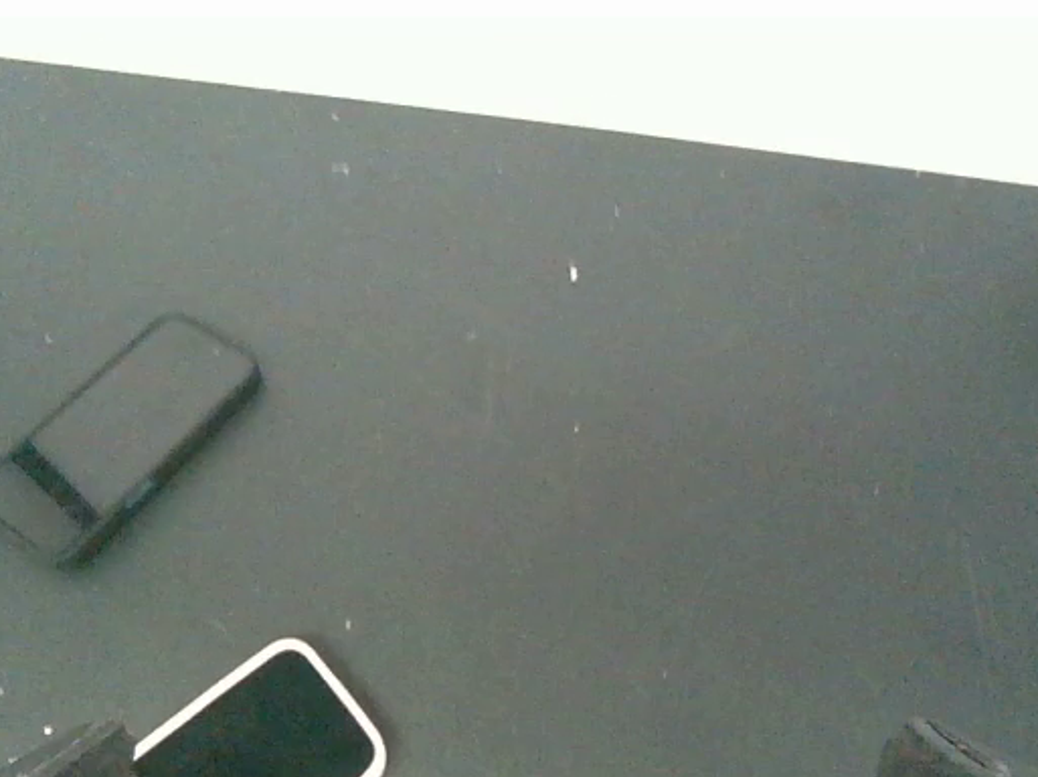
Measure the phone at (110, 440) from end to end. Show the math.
Real size ≈ 14.7 cm
Opposite edges: (17, 534), (217, 334)
Size in the image = sqrt((217 - 17)^2 + (534 - 334)^2) = 283 px
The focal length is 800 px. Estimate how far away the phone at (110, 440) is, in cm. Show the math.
Depth = focal length * real size / size in the image = 800 * 14.7 / 283 = 41.6 cm
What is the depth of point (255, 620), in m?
0.37
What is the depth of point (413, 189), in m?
0.52
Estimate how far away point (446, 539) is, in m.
0.39
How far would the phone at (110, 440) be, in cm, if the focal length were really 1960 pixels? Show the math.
Depth = focal length * real size / size in the image = 1960 * 14.7 / 283 = 101.8 cm
